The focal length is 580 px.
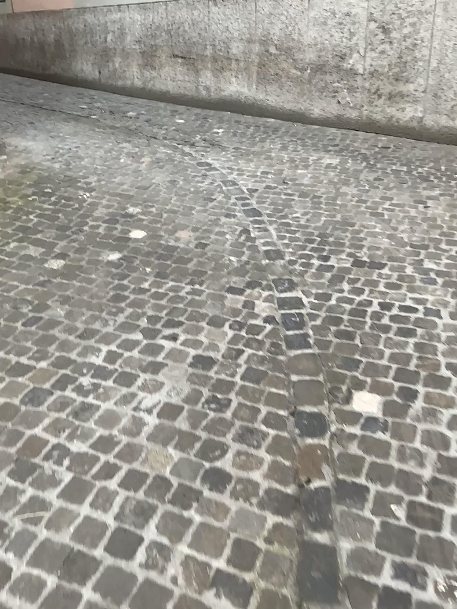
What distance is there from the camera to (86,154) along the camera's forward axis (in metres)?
4.83

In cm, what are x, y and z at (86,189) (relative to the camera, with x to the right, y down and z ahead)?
(-103, -83, 414)

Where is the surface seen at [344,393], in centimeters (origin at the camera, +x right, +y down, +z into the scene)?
(43, 33, 215)

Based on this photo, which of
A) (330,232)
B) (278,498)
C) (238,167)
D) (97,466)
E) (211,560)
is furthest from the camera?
(238,167)

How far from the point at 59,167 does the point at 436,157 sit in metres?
3.10

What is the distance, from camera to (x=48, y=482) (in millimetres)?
1808

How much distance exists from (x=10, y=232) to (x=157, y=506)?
2340 mm

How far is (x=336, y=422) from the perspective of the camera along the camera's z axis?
6.64 ft

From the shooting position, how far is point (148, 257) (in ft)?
10.5

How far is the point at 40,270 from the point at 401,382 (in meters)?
1.93

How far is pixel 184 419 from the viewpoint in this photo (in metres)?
2.05

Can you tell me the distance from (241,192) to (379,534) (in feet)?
9.46

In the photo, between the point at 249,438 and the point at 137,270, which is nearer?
the point at 249,438

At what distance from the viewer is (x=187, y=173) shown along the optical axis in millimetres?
4463

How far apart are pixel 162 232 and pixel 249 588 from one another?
2341 millimetres

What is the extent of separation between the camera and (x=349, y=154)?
491cm

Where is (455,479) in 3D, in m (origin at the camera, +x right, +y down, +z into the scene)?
(0.69, 0.53, 1.78)

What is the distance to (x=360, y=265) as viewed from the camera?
3.07m

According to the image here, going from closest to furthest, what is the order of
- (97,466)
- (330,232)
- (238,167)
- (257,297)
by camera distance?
(97,466), (257,297), (330,232), (238,167)

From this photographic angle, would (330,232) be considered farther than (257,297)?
Yes

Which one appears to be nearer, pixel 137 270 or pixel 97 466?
pixel 97 466

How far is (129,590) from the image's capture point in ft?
4.91

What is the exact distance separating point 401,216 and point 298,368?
1.77 m
